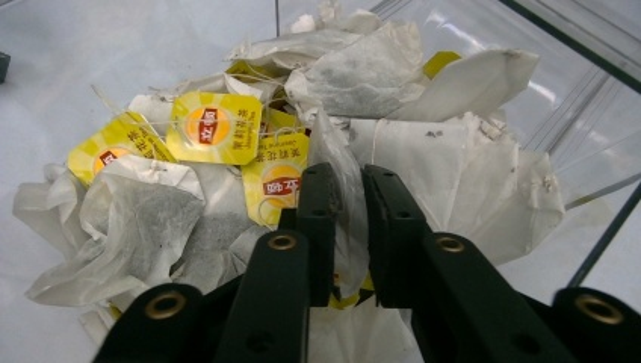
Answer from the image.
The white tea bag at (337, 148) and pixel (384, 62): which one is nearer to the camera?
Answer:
white tea bag at (337, 148)
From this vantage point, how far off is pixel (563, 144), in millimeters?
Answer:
203
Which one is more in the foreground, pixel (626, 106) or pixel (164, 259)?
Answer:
pixel (164, 259)
